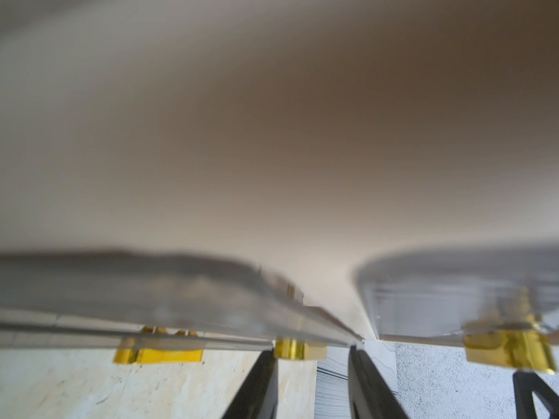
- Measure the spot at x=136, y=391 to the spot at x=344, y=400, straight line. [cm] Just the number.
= 59
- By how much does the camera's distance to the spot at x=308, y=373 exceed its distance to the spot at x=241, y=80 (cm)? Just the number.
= 48
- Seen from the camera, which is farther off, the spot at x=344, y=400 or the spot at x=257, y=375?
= spot at x=344, y=400
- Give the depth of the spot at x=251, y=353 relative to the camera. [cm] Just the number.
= 31
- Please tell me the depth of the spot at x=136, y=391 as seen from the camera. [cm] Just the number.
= 17
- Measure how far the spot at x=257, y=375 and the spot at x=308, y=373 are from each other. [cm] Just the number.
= 54
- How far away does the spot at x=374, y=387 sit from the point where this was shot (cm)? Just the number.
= 6
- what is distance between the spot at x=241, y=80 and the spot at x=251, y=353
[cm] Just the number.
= 34
